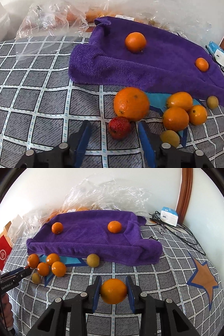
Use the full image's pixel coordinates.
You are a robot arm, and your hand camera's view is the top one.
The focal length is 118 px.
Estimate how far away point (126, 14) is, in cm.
31.5
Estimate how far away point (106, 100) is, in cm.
14.9
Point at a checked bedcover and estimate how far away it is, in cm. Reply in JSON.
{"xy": [20, 104], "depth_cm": 11.9}
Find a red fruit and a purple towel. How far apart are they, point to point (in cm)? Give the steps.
Red fruit: at (119, 128), depth ≈ 11.2 cm
Purple towel: at (155, 67), depth ≈ 15.0 cm
Difference in the image plane ≈ 8.5 cm
Depth difference = 15.0 − 11.2 = 3.8 cm
Distance = √(difference in the image plane² + depth difference²) = √(8.5² + 3.8²) = 9.3 cm
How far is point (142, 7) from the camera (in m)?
0.317
